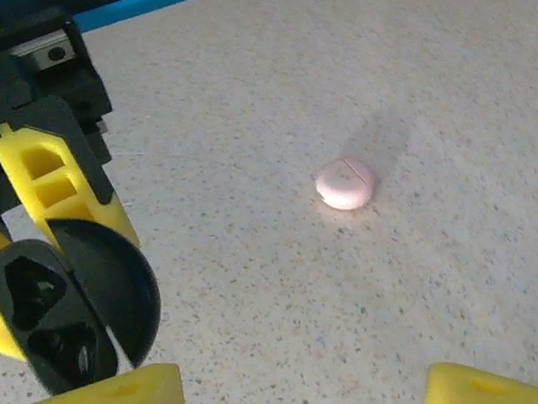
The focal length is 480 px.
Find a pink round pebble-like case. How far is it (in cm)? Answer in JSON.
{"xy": [344, 185], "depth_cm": 38.8}
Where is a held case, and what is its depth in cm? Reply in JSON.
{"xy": [67, 320], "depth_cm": 13.1}
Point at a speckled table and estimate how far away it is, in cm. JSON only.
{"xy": [491, 92], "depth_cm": 48.4}
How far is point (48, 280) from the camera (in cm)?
13.5
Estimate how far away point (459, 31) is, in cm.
56.4
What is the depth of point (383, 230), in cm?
38.0
